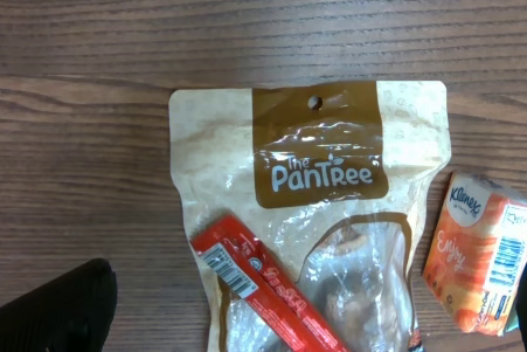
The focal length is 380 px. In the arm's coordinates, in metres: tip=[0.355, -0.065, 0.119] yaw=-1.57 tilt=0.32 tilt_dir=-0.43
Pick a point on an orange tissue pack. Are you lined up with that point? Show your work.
Orange tissue pack: pixel (490, 218)
Spot straight below the gripper: (281, 178)
Gap right in the image ≈ 0.104 m
Gap up in the image ≈ -0.017 m
Image right, in the arm's axes = (cos(yaw), sin(yaw)) = (cos(-1.57), sin(-1.57)) = (0.001, -1.000)
Image up, in the arm's axes = (-sin(yaw), cos(yaw)) = (1.000, 0.001)
Move = gap right · image right + gap up · image up = 0.104 · (0.001, -1.000) + (-0.017) · (1.000, 0.001) = (-0.017, -0.104) m
Target = tip + move = (0.355, -0.065) + (-0.017, -0.104) = (0.338, -0.169) m
Distance to move = √((-0.017)² + (-0.104)²) = 0.105 m
Lined up (within 0.02 m)? 0.105 ≥ 0.02, so no
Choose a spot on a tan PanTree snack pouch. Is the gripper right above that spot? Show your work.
Tan PanTree snack pouch: pixel (313, 159)
Spot straight below the gripper: (281, 178)
Gap right in the image ≈ 0.017 m
Gap up in the image ≈ 0.009 m
Image right, in the arm's axes = (cos(yaw), sin(yaw)) = (cos(-1.57), sin(-1.57)) = (0.001, -1.000)
Image up, in the arm's axes = (-sin(yaw), cos(yaw)) = (1.000, 0.001)
Move = gap right · image right + gap up · image up = 0.017 · (0.001, -1.000) + 0.009 · (1.000, 0.001) = (0.009, -0.017) m
Target = tip + move = (0.355, -0.065) + (0.009, -0.017) = (0.364, -0.082) m
Distance to move = √(0.009² + (-0.017)²) = 0.019 m
Lined up (within 0.02 m)? 0.019 < 0.02, so yes
